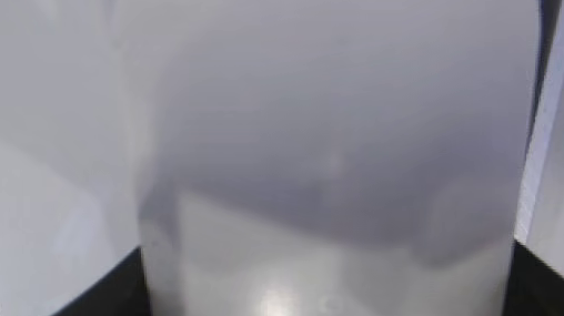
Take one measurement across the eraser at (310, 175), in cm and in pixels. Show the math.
Actual size ≈ 6.2 cm
Endpoints: (140, 175), (521, 175)
Size in the image = 521 - 140 = 381 px
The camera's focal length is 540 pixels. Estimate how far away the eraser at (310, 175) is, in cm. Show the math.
Distance = focal length × actual size / size in the image = 540 × 6.2 / 381 = 8.8 cm
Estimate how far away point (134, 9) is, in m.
0.080
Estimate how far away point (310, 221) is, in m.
0.090
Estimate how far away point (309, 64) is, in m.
0.082
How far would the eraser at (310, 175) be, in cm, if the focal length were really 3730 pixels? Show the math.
Distance = focal length × actual size / size in the image = 3730 × 6.2 / 381 = 60.7 cm
